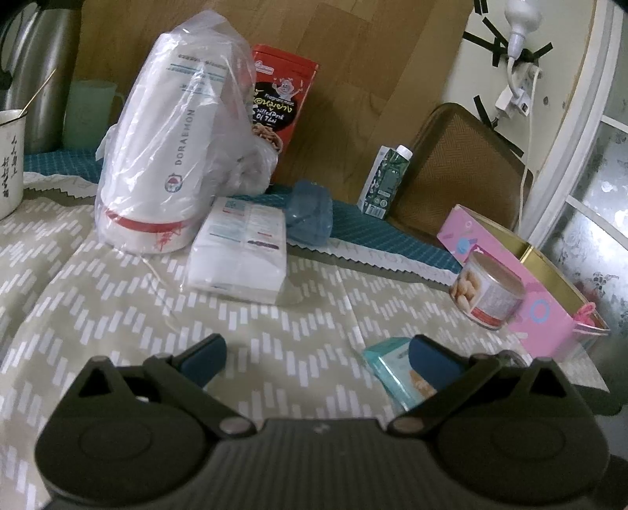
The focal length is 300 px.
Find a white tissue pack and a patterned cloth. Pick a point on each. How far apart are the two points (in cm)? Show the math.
White tissue pack: pixel (238, 257), depth ≈ 16.7 cm
Patterned cloth: pixel (77, 298), depth ≈ 12.7 cm
Offset across the image ≈ 9.7 cm
Depth offset = 16.7 - 12.7 = 4.0 cm
Total distance = √(offset across the image² + depth offset²) = √(9.7² + 4.0²) = 10.5 cm
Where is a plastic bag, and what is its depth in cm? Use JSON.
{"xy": [181, 146], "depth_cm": 16.1}
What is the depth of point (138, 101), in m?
0.134
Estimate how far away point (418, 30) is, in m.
0.371
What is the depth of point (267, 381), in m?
0.143
